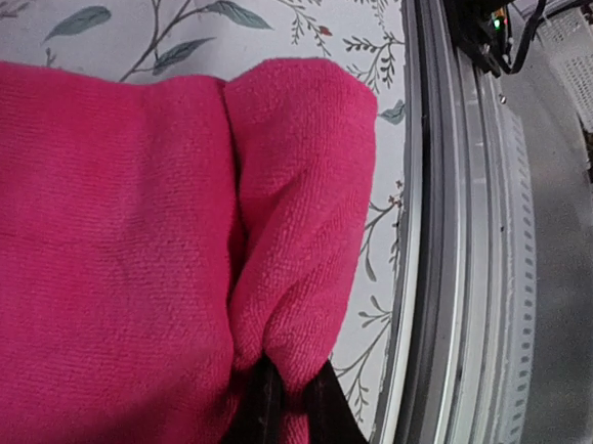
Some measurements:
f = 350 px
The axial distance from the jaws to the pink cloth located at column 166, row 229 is 0.3 in.
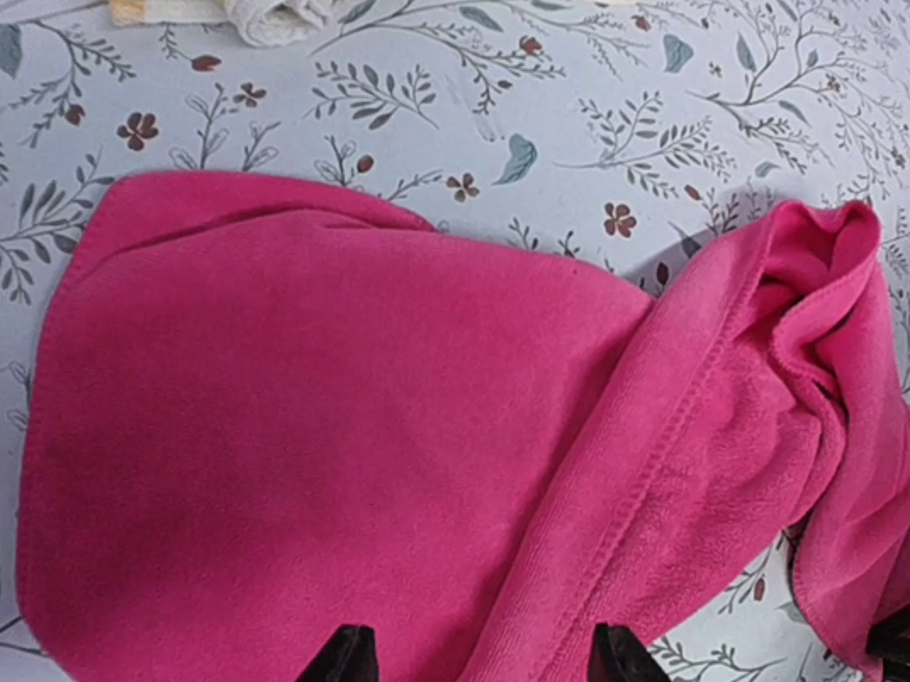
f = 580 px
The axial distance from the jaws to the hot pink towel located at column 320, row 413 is 3.8 in.
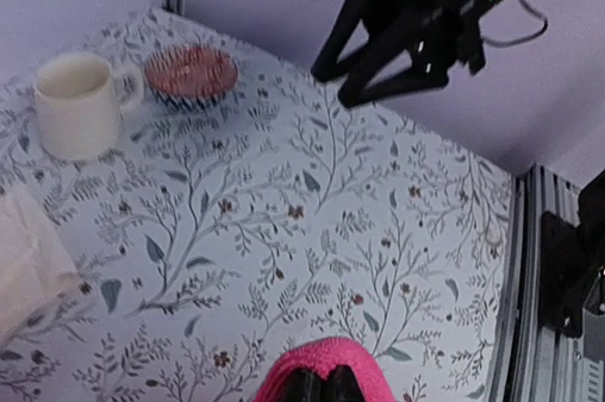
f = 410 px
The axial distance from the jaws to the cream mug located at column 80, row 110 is 11.2 in.
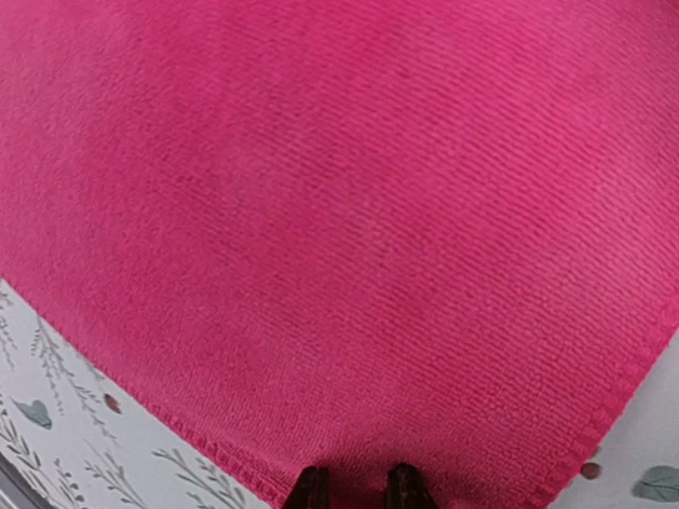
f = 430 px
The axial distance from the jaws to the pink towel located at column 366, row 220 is 0.6 in.
